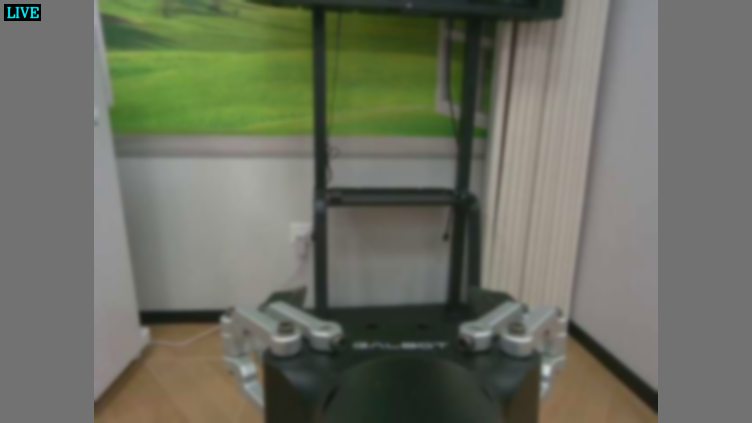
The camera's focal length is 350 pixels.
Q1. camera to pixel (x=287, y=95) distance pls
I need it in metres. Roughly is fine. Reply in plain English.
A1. Pixel (x=287, y=95) is at a depth of 1.3 metres.

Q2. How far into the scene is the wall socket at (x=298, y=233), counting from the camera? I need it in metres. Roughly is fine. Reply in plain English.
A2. The z-distance from the camera to the wall socket at (x=298, y=233) is 1.4 metres.

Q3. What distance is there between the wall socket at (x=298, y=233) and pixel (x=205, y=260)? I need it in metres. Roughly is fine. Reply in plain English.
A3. The wall socket at (x=298, y=233) and pixel (x=205, y=260) sit about 0.4 metres from each other.

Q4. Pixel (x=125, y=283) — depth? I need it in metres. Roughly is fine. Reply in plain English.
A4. From the look of it, pixel (x=125, y=283) is 1.1 metres from the camera.

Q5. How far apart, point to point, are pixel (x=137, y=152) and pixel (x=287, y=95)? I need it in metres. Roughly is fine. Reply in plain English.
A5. Pixel (x=287, y=95) lies at a distance from pixel (x=137, y=152) of about 0.6 metres.

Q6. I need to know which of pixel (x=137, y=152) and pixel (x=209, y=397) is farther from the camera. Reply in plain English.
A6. Given pixel (x=137, y=152) and pixel (x=209, y=397), the farther one from the lens is pixel (x=137, y=152).

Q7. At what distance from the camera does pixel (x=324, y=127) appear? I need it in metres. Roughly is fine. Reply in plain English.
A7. Measured from the camera, pixel (x=324, y=127) is 1.2 metres away.

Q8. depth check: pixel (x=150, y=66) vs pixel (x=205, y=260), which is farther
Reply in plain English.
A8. Of the pair pixel (x=150, y=66) and pixel (x=205, y=260), the one farther out is pixel (x=205, y=260).

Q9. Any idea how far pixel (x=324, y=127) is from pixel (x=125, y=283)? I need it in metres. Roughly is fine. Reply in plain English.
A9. Measured point to point, pixel (x=324, y=127) and pixel (x=125, y=283) are 0.8 metres apart.

